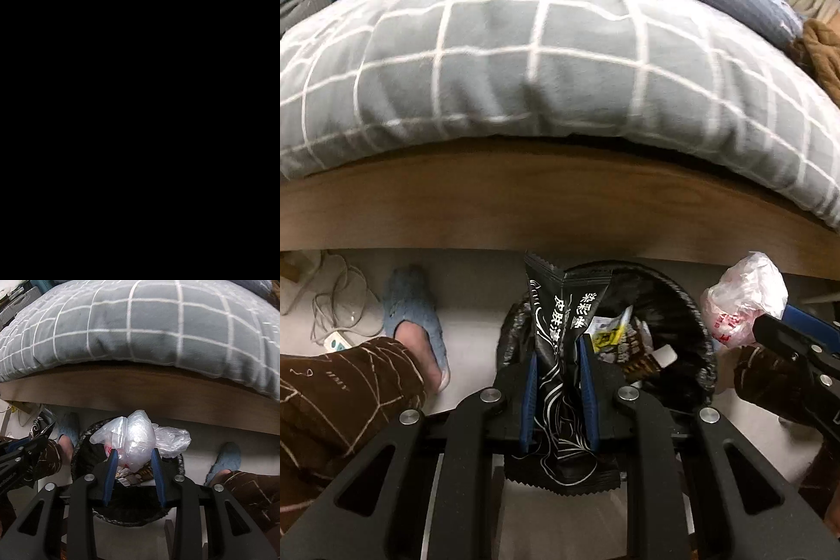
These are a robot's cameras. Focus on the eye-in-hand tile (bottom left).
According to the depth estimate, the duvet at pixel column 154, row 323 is 99 millimeters from the camera.
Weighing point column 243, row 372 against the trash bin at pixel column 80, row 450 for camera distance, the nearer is point column 243, row 372.
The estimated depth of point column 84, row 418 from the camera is 626 millimeters.
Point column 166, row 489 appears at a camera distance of 70 millimeters.
